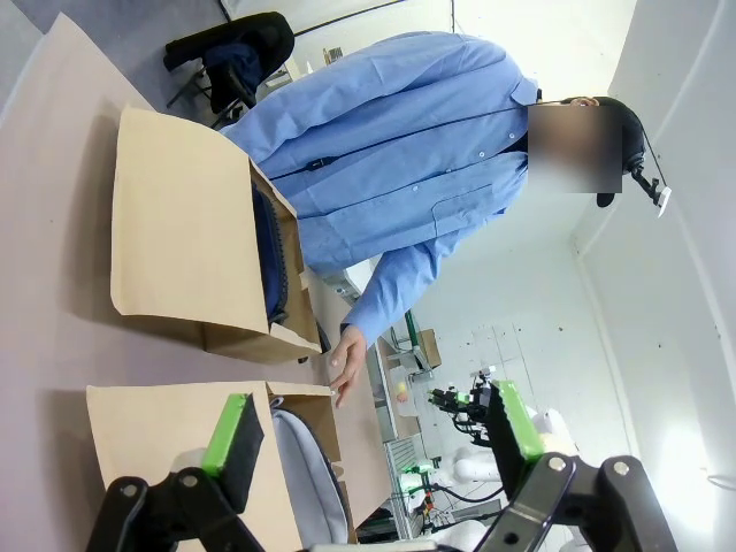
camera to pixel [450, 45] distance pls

64.9 cm

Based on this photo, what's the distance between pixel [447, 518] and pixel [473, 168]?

241.7 cm

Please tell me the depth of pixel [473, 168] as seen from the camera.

78.3 cm

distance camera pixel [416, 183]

79.4 cm

